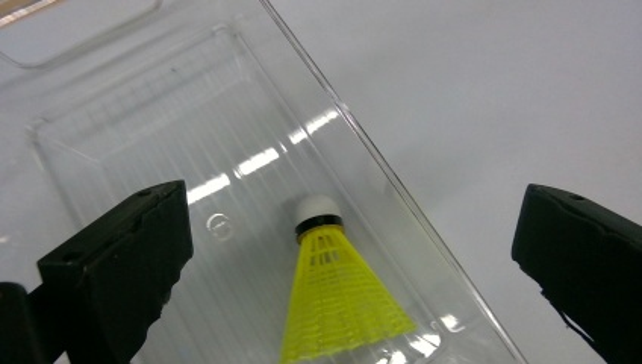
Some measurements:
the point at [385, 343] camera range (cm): 18.4
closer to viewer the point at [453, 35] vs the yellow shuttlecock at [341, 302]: yellow shuttlecock at [341, 302]
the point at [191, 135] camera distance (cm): 20.9
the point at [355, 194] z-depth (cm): 20.2
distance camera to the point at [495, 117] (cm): 21.6
